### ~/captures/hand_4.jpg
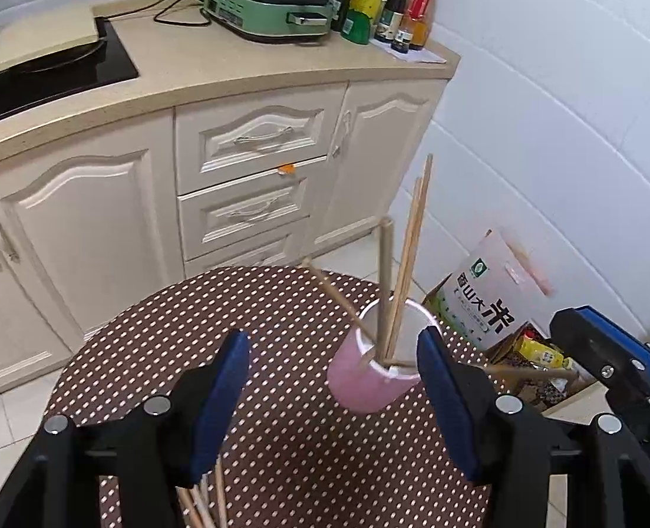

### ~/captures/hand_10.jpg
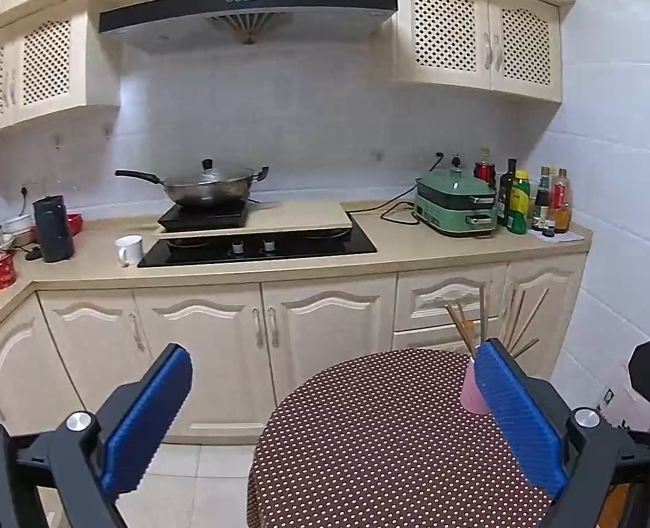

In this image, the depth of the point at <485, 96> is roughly 140.8 centimetres.
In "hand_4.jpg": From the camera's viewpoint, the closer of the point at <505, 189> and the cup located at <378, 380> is the cup located at <378, 380>.
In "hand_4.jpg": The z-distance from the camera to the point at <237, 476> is 29.0 centimetres.
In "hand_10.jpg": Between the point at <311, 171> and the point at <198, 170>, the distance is 47.0 centimetres.
